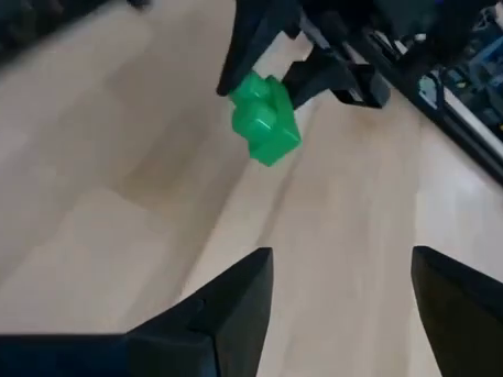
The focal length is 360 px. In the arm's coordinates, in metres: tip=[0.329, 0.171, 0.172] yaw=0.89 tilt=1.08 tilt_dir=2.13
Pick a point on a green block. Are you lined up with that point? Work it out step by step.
Green block: pixel (262, 117)
Going straight down, the gripper lands at: (174, 366)
Gap right in the image ≈ -0.004 m
Gap up in the image ≈ 0.127 m
Image right, in the arm's axes = (cos(yaw), sin(yaw)) = (cos(0.89), sin(0.89)) = (0.629, 0.777)
Image up, in the arm's axes = (-sin(yaw), cos(yaw)) = (-0.777, 0.629)
Move = gap right * image right + gap up * image up = -0.004 * (0.629, 0.777) + 0.127 * (-0.777, 0.629) = (-0.101, 0.077) m
New position = tip + move = (0.329, 0.171) + (-0.101, 0.077) = (0.228, 0.248) m
Length of the move = sqrt((-0.101)^2 + 0.077^2) = 0.127 m
Lined up (within 0.02 m)? 0.127 >= 0.02, so no
